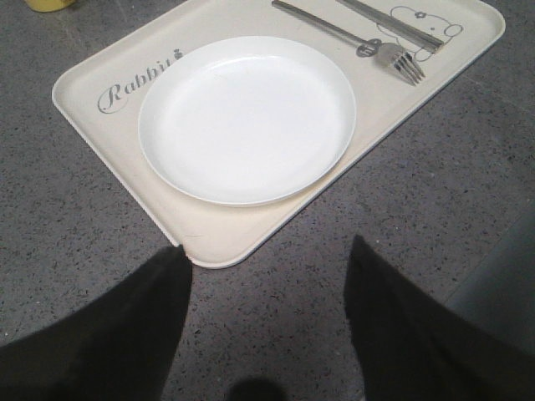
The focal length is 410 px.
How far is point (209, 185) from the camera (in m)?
0.328
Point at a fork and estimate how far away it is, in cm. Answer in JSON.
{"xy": [393, 56], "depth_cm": 37.7}
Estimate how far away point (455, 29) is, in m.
0.405
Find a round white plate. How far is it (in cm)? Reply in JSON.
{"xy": [246, 121], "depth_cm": 36.2}
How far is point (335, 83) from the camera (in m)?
0.363
